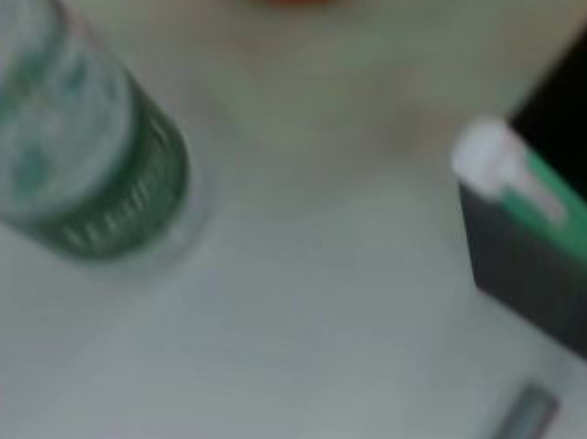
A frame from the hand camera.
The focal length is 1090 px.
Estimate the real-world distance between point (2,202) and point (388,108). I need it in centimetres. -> Estimated: 14.3 cm.
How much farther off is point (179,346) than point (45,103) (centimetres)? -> Roughly 9.7 cm farther from the camera.
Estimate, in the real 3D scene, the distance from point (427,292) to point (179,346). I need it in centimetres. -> Looks like 8.6 cm.
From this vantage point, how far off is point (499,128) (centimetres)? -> Its depth is about 24.3 cm.
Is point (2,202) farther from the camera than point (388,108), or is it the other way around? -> It's point (388,108).
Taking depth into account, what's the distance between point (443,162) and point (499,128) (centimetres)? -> It's about 12.5 cm.
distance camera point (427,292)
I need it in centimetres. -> Estimated at 35.5 cm.
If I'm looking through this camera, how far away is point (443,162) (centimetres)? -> Looks like 36.8 cm.
